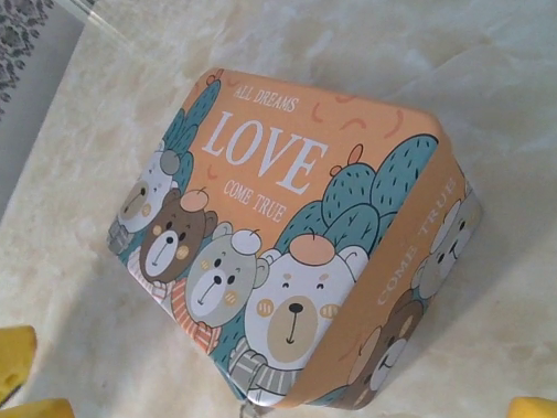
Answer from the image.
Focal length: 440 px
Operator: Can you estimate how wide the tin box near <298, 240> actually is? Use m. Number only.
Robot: 0.126
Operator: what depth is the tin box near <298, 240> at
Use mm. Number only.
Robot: 177
